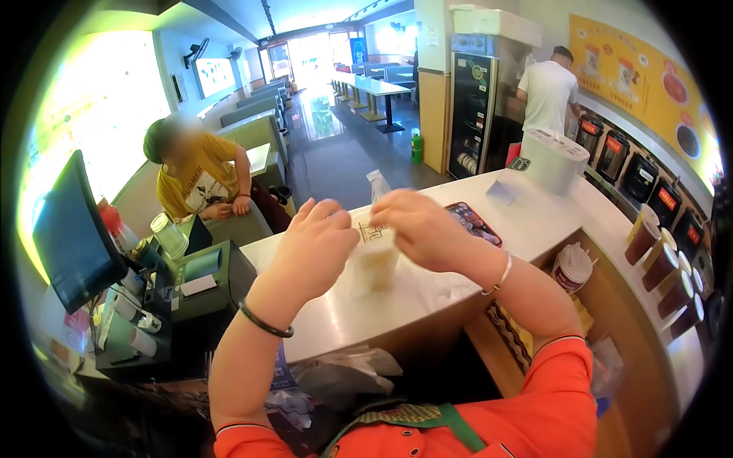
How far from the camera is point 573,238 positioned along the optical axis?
530 mm

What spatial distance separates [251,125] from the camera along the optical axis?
2194mm

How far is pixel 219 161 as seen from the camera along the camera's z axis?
3.039ft

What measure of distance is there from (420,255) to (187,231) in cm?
54.9

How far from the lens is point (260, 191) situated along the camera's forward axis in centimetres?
128.3

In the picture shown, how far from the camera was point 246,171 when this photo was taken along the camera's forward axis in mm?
1012

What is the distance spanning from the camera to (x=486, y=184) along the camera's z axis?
0.631 metres

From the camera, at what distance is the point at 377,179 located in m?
0.329

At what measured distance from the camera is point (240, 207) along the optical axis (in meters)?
1.005

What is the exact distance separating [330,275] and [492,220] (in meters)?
0.445

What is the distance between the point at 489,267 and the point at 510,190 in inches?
19.02

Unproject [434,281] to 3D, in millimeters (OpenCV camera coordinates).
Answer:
(111, 82, 415)

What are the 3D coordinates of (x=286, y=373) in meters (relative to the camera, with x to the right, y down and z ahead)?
(-0.149, 0.235, 0.334)

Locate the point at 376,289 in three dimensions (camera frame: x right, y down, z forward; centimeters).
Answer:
(0.5, 9.1, 39.4)

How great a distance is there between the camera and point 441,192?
0.611m
